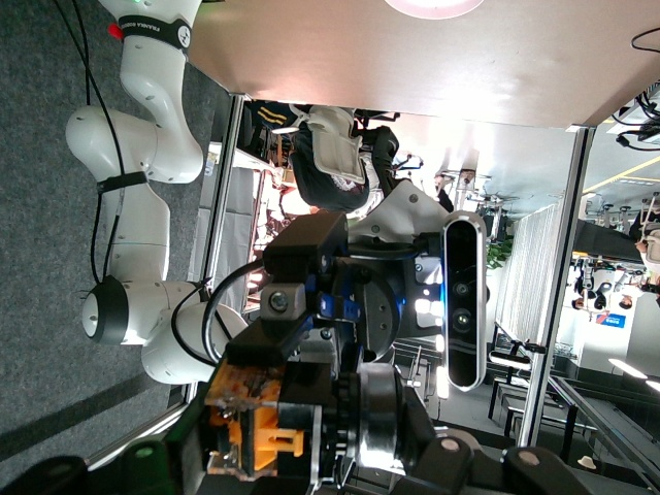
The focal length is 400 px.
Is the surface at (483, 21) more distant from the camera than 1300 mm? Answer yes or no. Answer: No
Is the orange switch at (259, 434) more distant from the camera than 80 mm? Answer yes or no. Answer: Yes
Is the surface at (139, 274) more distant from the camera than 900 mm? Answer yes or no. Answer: No
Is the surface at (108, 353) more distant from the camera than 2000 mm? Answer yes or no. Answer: No
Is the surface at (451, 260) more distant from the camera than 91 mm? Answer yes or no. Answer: Yes
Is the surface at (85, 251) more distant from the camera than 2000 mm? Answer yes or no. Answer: No
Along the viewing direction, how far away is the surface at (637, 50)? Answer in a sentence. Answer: I'd say 796 mm.
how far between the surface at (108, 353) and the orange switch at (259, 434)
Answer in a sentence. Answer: The distance is about 1199 mm.
